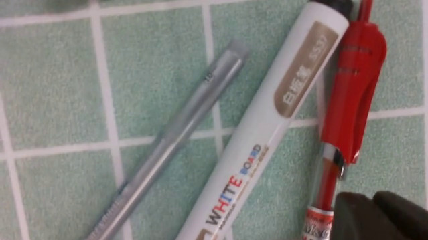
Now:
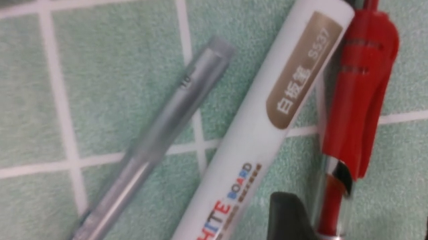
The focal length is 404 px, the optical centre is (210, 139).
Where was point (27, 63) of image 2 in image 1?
[80, 59]
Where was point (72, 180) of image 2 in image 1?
[112, 157]
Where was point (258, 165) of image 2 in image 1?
[266, 147]
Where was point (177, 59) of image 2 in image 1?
[201, 59]
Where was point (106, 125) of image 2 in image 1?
[141, 112]
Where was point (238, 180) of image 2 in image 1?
[249, 158]
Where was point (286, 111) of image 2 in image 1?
[290, 103]
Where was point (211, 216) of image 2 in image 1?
[226, 189]
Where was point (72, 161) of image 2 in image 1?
[113, 142]
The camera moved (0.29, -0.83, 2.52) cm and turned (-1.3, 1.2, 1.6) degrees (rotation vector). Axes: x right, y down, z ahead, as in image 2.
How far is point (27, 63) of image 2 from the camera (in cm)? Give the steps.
Match in image 1: (80, 59)
Lens distortion: small
With the camera's turn undone = (80, 59) rotated by (1.3, -1.2, -1.6) degrees = (68, 53)
Shift in x = 68 - 27 = 41 px
Pixels from centre = 68 - 210 = -142 px
Depth = (focal length * move right - pixels from centre * move ahead) / shift = (404 * 0.29 - (-142) * 2.52) / 41 = (117.16 - (-357.84)) / 41 = 475 / 41 = 11.6 cm
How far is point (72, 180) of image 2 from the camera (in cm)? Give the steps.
Match in image 1: (112, 157)
Lens distortion: small
With the camera's turn undone = (112, 157) rotated by (1.3, -1.2, -1.6) degrees = (103, 151)
Shift in x = 103 - 72 = 31 px
Pixels from centre = 103 - 210 = -107 px
Depth = (focal length * move right - pixels from centre * move ahead) / shift = (404 * 0.29 - (-107) * 2.52) / 31 = (117.16 - (-269.64)) / 31 = 386.8 / 31 = 12.5 cm
